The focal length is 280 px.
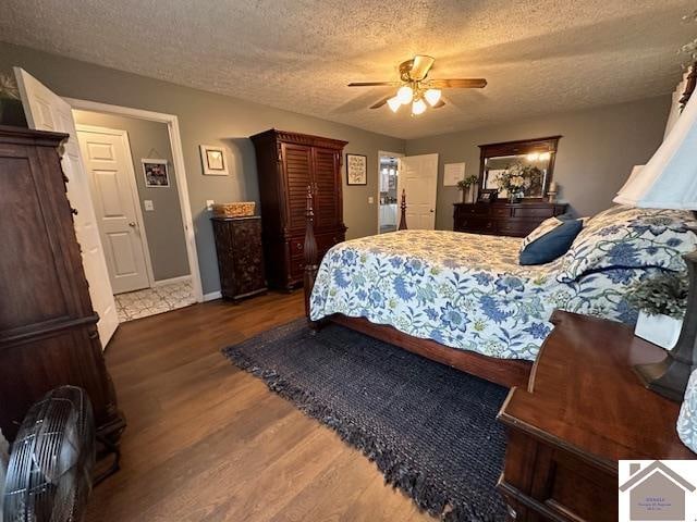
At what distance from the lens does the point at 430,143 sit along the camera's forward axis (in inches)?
214

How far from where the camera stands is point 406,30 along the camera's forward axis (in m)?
2.00

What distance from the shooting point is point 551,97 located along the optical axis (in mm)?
3402

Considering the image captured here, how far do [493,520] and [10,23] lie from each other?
12.5 ft

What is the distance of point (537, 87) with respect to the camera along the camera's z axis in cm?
309

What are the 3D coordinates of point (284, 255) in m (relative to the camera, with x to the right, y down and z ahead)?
(-0.80, -0.08, 3.56)

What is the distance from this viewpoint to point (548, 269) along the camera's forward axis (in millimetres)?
1542

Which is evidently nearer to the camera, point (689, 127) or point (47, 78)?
point (689, 127)

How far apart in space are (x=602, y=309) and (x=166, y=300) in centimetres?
408

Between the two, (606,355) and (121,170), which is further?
(121,170)

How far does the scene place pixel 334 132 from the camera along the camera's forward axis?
4.48 metres

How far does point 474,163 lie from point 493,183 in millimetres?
517

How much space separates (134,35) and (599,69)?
12.9 ft

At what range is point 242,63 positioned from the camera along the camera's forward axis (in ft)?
8.14

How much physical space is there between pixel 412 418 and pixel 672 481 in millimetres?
1174

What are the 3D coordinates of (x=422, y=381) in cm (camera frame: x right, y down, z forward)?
(48, 79, 186)

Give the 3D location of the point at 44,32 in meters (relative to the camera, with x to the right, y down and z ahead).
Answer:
(-2.10, -1.58, 1.96)

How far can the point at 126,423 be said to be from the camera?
61.9 inches

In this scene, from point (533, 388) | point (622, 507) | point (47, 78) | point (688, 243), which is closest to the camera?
point (622, 507)

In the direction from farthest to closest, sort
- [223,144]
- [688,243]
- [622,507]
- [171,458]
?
1. [223,144]
2. [171,458]
3. [688,243]
4. [622,507]

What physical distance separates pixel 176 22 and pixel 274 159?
61.1 inches

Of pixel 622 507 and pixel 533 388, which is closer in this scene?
pixel 622 507

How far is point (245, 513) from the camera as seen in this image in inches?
44.3
